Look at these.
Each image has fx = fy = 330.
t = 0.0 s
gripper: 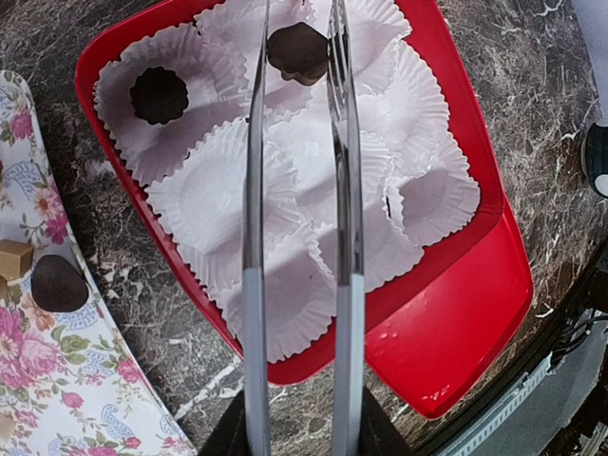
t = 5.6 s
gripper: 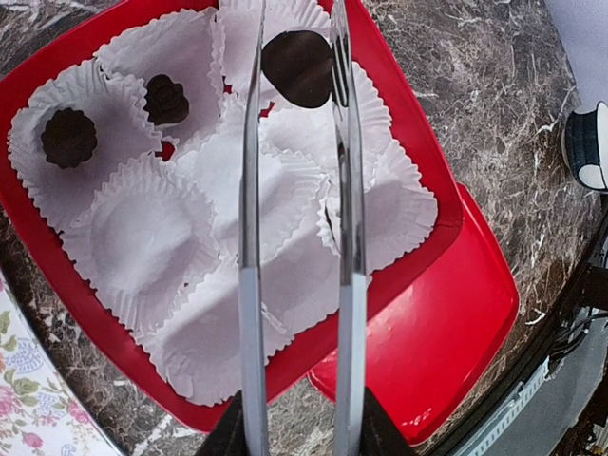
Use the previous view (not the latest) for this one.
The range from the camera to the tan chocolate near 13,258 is 12.4 centimetres.
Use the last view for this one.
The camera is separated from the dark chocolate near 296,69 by 11.6 centimetres.
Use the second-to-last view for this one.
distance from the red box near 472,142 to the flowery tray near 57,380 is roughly 30.7 centimetres
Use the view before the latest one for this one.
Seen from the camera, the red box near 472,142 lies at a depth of 18.0 centimetres.
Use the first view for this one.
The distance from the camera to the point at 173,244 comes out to 14.9 centimetres.
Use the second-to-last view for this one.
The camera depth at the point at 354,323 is 6.6 centimetres.
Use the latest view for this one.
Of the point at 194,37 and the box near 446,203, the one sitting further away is the box near 446,203.
